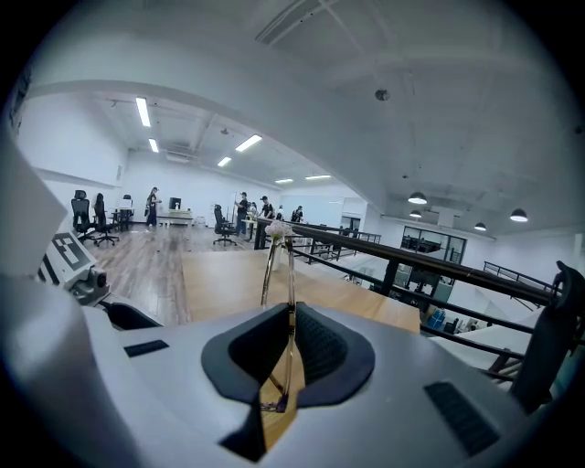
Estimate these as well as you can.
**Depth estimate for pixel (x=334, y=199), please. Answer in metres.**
4.97

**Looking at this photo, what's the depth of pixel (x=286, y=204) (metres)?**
5.58

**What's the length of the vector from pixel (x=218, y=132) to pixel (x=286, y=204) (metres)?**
3.51

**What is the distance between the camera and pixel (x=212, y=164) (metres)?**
4.73

